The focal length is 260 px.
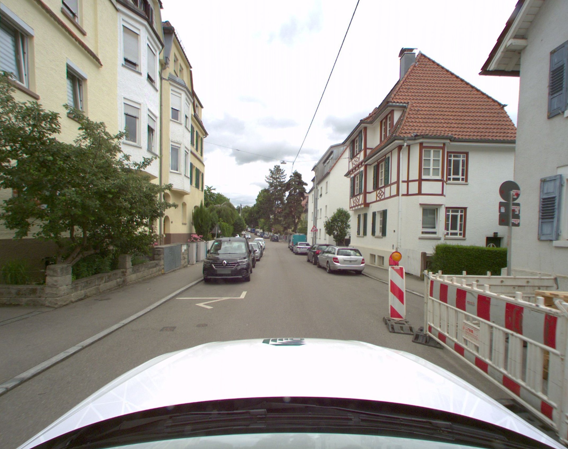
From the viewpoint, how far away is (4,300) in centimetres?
528

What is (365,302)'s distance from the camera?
6.78m

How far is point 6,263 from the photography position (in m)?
5.96

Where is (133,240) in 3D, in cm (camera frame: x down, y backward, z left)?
(59, -909, 542)

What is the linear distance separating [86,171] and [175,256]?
23.6 ft

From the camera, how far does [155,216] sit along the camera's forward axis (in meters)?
8.75

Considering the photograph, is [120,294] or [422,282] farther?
[120,294]

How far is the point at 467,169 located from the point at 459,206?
2.03 metres

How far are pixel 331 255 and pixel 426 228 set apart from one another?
536 centimetres

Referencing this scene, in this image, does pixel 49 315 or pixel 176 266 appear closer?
pixel 49 315

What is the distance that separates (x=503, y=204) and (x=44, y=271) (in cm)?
1060

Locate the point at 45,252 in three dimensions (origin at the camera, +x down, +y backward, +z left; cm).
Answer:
(80, -731, 695)

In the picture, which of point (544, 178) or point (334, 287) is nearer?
point (544, 178)

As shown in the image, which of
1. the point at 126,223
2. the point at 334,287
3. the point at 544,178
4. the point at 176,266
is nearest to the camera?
the point at 544,178

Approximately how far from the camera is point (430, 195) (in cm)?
1370

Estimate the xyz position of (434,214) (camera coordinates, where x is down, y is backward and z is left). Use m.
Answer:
(-0.48, -14.05, -8.13)

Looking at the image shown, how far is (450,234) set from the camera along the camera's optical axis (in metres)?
14.2

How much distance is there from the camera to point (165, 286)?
8242 mm

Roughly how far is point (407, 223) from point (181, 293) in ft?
39.0

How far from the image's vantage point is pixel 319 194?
3584cm

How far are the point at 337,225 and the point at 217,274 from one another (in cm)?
1826

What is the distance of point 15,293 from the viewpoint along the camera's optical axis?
5361mm

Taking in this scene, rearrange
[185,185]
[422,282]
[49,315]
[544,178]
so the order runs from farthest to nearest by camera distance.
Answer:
[185,185] → [544,178] → [49,315] → [422,282]
